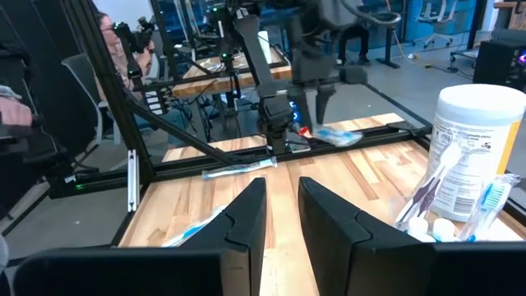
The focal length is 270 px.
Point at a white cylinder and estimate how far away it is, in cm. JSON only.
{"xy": [479, 108], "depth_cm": 37.1}
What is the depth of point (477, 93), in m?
0.406
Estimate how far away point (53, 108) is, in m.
2.810
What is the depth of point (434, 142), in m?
0.445
